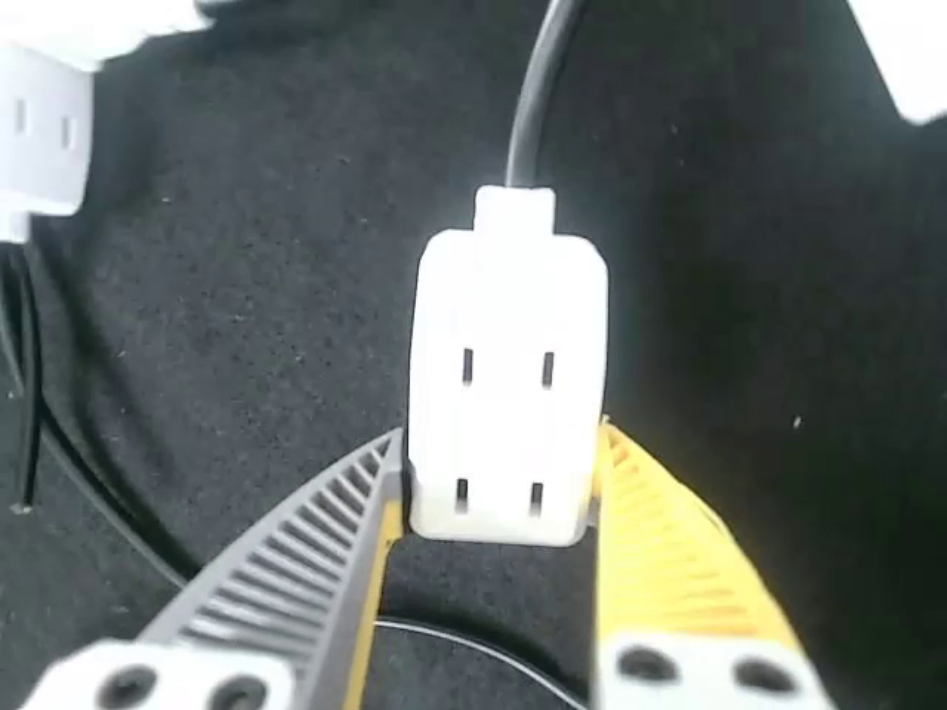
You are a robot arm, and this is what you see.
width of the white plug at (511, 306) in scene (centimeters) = 3
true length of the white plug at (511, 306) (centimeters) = 6
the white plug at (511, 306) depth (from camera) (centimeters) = 11
